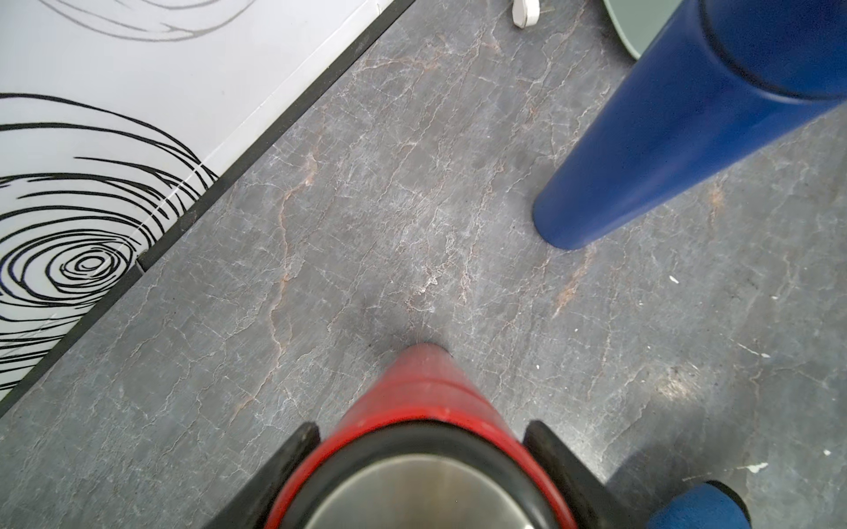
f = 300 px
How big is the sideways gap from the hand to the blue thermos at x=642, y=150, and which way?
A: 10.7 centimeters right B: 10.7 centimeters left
A

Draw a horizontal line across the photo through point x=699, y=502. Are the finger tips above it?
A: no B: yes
B

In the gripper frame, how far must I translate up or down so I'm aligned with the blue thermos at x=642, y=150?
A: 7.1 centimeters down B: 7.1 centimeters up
B

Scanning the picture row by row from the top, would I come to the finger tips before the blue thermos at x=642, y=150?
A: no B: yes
A

